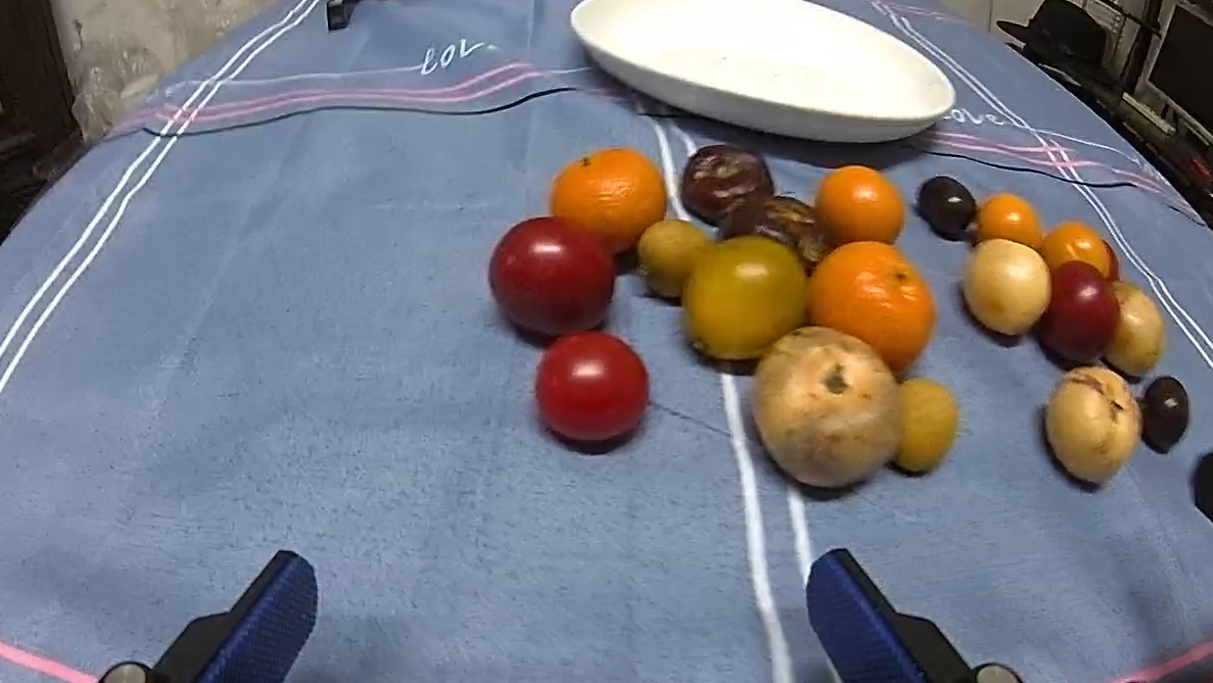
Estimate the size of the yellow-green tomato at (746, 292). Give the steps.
True size ≈ 4.0 cm
Edge pixels: (746, 236), (746, 363)
Apparent size = 363 - 236 = 127 px
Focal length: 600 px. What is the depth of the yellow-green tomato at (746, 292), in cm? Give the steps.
Depth = focal length * true size / apparent size = 600 * 4.0 / 127 = 18.9 cm
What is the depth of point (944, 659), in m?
0.067
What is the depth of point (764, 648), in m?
0.127
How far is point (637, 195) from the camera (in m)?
0.203
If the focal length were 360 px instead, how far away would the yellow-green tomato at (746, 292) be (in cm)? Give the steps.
Depth = focal length * true size / apparent size = 360 * 4.0 / 127 = 11.3 cm
